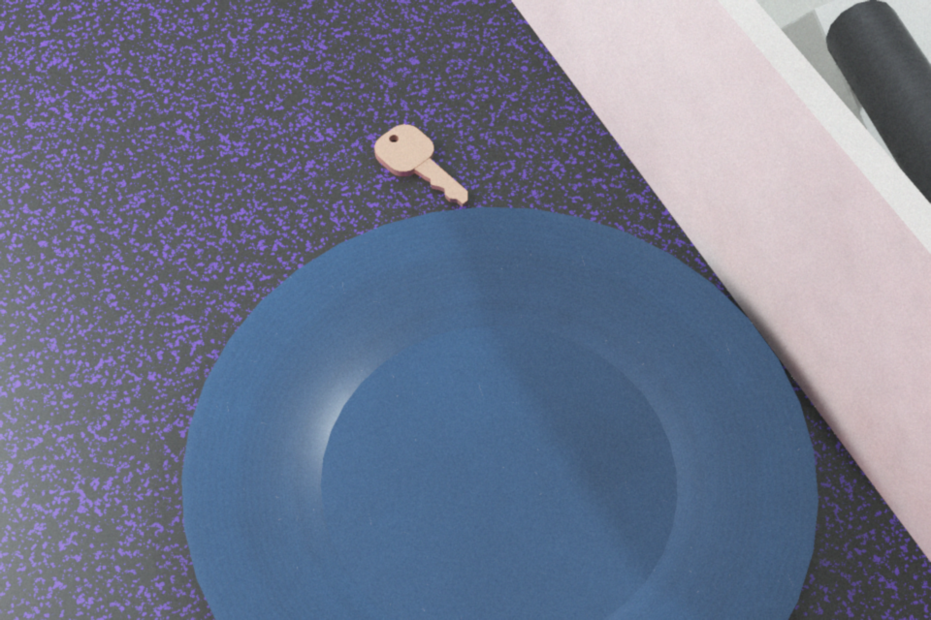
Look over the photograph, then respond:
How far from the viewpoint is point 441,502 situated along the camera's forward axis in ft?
1.753

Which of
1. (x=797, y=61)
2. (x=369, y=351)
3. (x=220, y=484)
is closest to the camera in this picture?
(x=797, y=61)

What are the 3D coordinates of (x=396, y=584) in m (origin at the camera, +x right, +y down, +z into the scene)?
(-0.023, 0.091, 0.518)

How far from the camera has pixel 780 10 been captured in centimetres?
65.7

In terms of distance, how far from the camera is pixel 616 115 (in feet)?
2.011

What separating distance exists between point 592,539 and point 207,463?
0.437ft

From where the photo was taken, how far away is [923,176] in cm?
50.8

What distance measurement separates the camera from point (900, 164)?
0.523 metres

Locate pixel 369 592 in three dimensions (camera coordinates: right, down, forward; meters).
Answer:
(-0.032, 0.094, 0.517)

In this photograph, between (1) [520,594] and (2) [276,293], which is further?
(2) [276,293]

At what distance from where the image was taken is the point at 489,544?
526 mm

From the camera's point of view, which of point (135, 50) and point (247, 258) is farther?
point (135, 50)

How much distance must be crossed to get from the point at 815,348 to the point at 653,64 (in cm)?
11.8

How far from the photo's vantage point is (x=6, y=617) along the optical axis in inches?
20.29

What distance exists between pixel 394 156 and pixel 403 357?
92 mm

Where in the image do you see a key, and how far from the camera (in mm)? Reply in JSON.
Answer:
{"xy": [416, 161], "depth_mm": 612}

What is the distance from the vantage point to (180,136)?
62.2 cm
